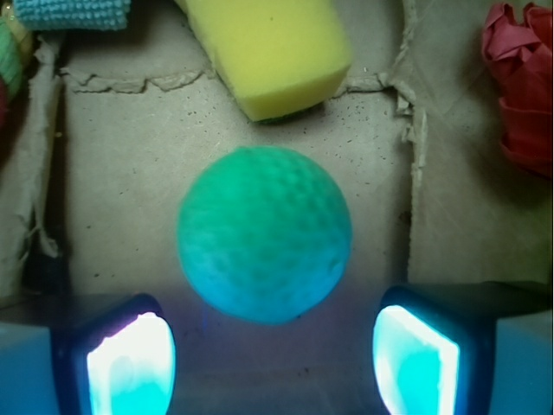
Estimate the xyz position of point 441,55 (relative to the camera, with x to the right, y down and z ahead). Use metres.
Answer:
(0.055, -0.047, 0.082)

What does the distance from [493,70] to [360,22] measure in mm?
41

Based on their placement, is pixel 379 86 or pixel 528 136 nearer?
pixel 528 136

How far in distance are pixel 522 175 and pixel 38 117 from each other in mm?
151

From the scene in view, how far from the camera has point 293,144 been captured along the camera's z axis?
0.090m

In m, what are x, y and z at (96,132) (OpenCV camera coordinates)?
(-0.052, -0.025, 0.087)

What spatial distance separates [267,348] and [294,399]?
19mm

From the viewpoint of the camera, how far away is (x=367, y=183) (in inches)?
3.57

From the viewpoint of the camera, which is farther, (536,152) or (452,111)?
(452,111)

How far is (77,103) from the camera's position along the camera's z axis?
0.086 meters

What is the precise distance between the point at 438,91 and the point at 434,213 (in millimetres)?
38

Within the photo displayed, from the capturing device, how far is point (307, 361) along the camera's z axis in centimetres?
8.8

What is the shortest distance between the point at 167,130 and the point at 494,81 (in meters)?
0.106

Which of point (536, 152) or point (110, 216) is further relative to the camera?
point (110, 216)

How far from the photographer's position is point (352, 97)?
0.090 meters

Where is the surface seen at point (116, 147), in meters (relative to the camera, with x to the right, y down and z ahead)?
(-0.046, -0.020, 0.087)

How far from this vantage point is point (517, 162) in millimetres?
69

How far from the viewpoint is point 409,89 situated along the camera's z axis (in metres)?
0.082

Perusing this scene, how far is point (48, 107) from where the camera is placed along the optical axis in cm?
7.9

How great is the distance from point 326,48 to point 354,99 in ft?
0.109

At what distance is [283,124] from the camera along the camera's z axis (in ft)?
0.295
